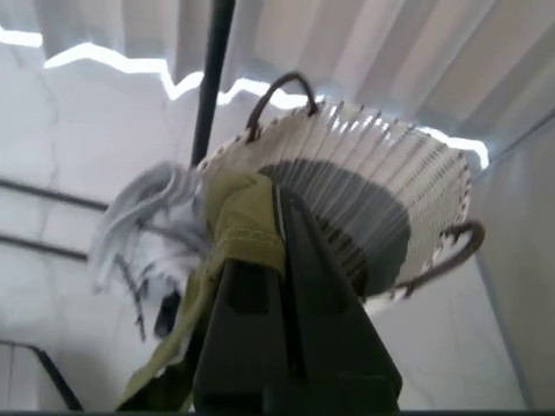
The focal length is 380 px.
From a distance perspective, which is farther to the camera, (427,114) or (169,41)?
(427,114)

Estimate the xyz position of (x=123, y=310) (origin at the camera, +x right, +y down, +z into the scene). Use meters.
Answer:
(-0.335, 0.222, 0.780)

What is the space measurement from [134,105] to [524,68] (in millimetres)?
1168

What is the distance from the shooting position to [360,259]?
0.86 meters

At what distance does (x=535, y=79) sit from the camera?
117.9 cm

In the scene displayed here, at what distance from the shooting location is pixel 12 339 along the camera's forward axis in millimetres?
691

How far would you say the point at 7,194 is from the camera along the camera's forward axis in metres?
0.85

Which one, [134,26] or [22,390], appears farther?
[134,26]

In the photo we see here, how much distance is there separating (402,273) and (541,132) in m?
0.76

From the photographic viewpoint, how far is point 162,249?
1.366 ft

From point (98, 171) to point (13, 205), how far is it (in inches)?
8.62

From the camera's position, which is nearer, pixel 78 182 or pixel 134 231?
pixel 134 231

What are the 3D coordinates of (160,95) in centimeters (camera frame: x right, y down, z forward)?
(-38.1, -36.4, 117.8)

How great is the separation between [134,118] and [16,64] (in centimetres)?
42.5

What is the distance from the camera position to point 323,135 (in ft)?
2.29

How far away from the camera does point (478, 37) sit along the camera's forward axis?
42.97 inches

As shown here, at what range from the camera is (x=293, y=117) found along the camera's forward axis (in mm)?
610

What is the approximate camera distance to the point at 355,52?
117.7cm

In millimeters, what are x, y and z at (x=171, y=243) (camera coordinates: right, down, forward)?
(-123, 41, 425)

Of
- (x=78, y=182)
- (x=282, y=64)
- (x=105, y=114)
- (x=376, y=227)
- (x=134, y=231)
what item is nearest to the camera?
(x=134, y=231)

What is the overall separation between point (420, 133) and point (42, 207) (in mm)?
850

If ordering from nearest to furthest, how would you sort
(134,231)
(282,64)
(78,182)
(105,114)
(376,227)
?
(134,231) → (376,227) → (78,182) → (105,114) → (282,64)

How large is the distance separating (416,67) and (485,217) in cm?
48.9
